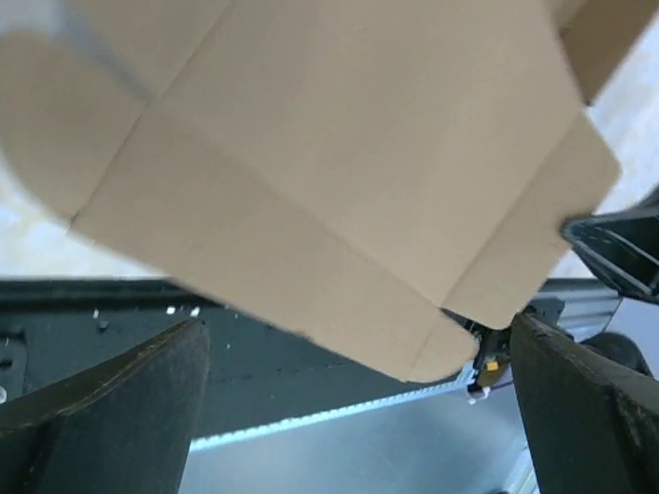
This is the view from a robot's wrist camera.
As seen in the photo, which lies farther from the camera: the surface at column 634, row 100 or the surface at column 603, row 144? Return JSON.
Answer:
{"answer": "surface at column 634, row 100"}
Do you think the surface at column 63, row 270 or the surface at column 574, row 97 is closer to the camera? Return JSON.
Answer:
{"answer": "surface at column 63, row 270"}
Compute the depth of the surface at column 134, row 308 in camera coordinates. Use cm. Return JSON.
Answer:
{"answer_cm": 31.2}
